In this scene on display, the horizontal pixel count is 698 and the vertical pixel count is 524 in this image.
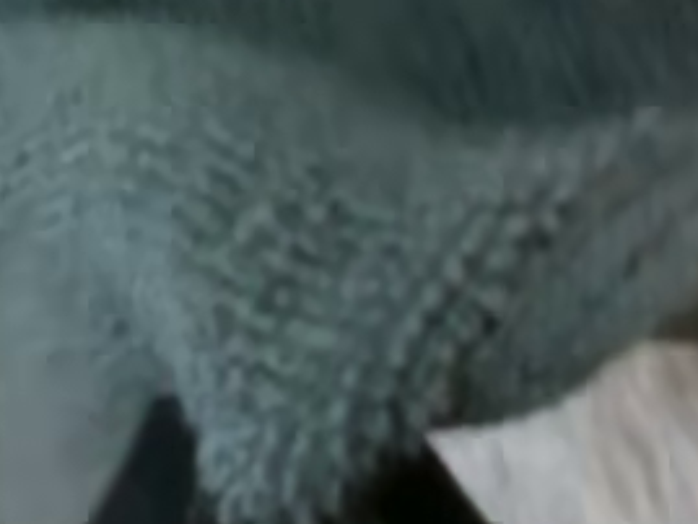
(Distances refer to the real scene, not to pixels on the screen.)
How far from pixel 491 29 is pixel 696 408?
67 mm

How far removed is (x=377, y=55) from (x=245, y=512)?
0.08m

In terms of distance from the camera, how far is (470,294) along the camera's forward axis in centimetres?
7.8

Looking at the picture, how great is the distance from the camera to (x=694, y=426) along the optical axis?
188mm

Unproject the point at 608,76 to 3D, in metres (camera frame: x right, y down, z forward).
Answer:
(0.021, -0.015, 0.133)

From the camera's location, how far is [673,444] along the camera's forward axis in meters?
0.19

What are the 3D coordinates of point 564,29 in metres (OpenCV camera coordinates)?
(0.018, -0.020, 0.135)

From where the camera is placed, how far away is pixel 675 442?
19.0 cm

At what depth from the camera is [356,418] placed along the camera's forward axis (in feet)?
0.24

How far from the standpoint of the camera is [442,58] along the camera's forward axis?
14.1 cm

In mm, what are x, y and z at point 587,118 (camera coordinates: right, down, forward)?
(20, -12, 134)

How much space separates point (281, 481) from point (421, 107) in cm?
7.7

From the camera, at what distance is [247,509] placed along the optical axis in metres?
0.07

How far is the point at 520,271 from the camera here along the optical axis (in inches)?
3.14

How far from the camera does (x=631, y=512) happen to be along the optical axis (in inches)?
7.64
